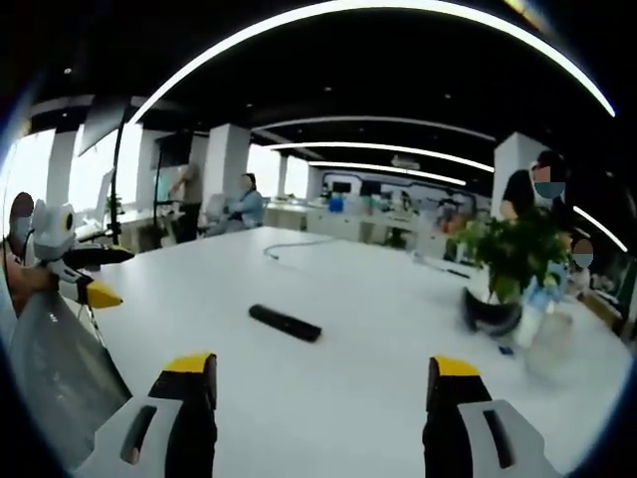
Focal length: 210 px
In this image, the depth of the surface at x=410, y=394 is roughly 9.1 in.
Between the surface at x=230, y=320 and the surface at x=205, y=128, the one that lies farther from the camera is the surface at x=205, y=128.
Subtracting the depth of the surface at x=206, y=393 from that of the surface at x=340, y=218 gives 109.3 in.
